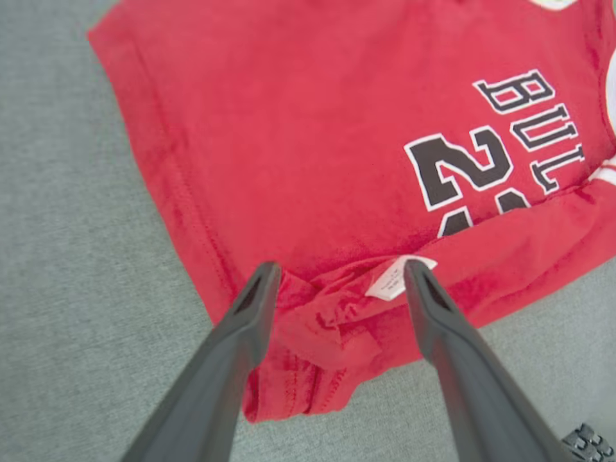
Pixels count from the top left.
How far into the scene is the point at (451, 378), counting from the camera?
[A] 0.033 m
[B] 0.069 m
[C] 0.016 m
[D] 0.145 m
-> B
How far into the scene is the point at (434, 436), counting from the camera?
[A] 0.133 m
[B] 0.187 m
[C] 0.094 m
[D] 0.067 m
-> B
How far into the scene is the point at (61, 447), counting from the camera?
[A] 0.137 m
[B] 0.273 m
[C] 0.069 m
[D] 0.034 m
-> A
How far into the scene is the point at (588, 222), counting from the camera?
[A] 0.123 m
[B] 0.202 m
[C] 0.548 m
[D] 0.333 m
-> B
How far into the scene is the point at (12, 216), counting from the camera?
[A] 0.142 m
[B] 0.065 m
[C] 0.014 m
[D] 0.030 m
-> A
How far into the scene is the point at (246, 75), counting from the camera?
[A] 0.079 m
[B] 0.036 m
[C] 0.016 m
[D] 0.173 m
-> D
